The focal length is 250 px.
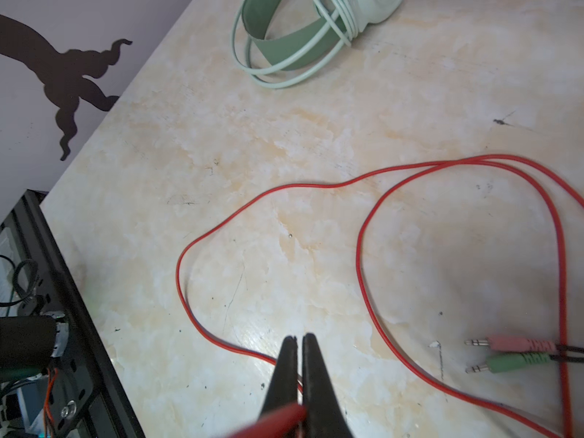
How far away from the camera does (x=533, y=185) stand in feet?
0.59

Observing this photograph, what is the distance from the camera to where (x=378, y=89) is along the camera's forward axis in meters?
0.25

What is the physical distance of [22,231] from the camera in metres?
0.44

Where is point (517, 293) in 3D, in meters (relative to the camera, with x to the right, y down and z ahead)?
(0.158, 0.049, 0.170)

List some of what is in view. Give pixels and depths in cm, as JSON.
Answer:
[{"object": "green plug", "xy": [508, 363], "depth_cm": 16.0}]

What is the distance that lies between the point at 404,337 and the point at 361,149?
0.16 m

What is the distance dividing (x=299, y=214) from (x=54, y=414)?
33.7cm

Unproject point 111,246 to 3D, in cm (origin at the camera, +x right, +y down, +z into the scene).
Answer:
(-24.5, 3.4, 34.5)

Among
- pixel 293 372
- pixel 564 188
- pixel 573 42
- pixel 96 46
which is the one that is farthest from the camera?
pixel 96 46

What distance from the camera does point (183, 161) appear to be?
0.34m

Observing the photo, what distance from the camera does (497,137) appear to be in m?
0.20

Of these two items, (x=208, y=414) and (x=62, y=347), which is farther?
(x=62, y=347)

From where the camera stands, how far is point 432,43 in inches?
9.57

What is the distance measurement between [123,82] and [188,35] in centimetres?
18.6

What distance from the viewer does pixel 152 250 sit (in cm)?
31.4

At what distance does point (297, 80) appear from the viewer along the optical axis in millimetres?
276

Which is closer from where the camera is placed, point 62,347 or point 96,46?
point 62,347

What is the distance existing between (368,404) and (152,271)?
0.26m
